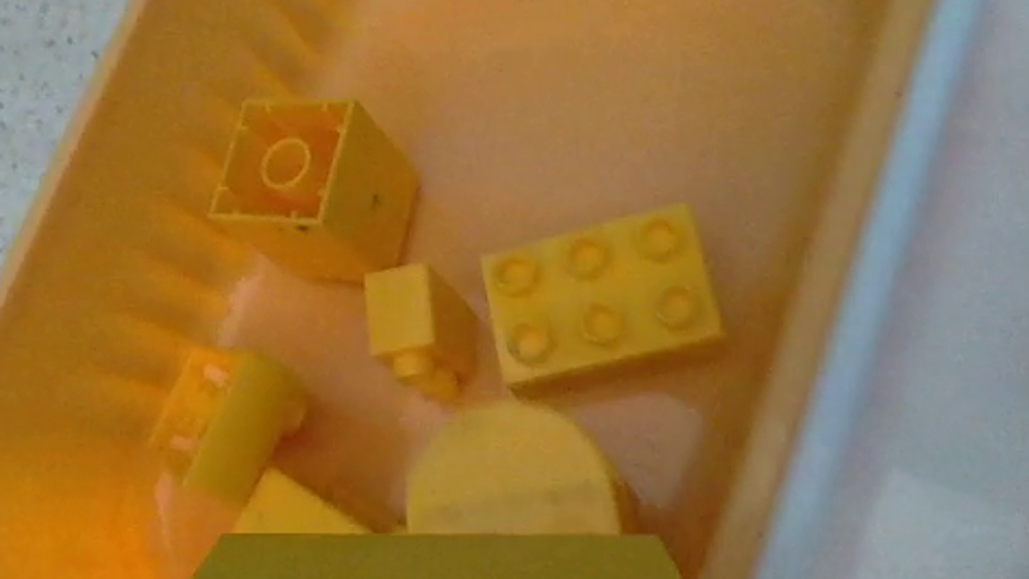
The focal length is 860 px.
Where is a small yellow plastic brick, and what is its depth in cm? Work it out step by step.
Pixel: (316, 190)
Edges: (226, 155), (410, 216)
Size in the image = sqrt((410 - 226)^2 + (216 - 155)^2) = 194 px
Actual size: about 4.8 cm
Depth = focal length * actual size / size in the image = 860 * 4.8 / 194 = 21.3 cm
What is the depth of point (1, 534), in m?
0.188
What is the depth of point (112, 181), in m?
0.200
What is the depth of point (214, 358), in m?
0.218
